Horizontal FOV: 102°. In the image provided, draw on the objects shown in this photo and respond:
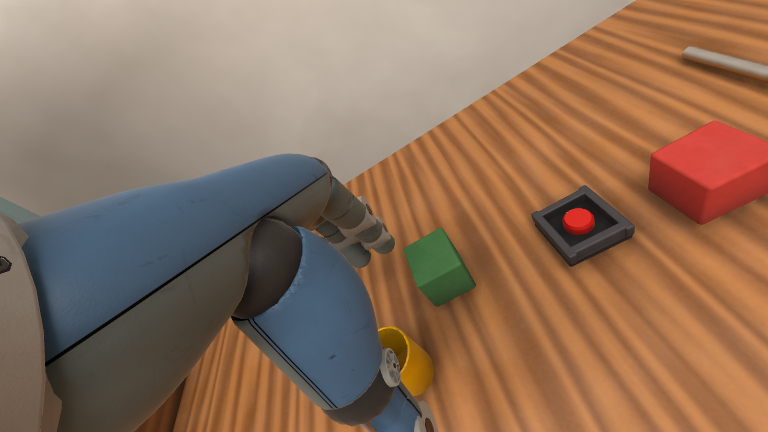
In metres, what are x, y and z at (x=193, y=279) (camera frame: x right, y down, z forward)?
(-0.049, 0.016, 0.081)

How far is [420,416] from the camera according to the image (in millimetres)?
166

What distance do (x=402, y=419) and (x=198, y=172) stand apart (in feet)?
3.52

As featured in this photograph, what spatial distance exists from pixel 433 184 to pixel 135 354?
1.391 ft

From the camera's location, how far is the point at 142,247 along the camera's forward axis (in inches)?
2.92

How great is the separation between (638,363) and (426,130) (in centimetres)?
94.4

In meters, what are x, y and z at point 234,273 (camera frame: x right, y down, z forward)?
(-0.045, 0.017, 0.095)

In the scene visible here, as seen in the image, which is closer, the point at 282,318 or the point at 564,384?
the point at 282,318

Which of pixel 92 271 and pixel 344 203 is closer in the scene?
pixel 92 271

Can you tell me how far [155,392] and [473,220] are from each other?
0.36 m

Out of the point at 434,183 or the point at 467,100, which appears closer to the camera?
the point at 434,183

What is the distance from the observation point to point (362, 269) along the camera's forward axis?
0.43m

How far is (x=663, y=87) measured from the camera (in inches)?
14.41

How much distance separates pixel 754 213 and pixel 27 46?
1279mm

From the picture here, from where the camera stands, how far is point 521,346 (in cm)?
27.9

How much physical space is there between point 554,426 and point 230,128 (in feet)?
3.31

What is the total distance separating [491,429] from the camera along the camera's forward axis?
0.25m

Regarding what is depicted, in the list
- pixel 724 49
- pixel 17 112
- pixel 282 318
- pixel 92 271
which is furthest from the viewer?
pixel 17 112

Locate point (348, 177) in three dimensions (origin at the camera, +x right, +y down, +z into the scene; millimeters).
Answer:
(-129, -140, 1140)

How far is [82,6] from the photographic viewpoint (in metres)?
0.70

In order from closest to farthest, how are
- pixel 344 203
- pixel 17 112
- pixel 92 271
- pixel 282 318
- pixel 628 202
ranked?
1. pixel 92 271
2. pixel 282 318
3. pixel 344 203
4. pixel 628 202
5. pixel 17 112

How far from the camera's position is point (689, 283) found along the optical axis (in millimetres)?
247

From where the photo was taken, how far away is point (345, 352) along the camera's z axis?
123mm
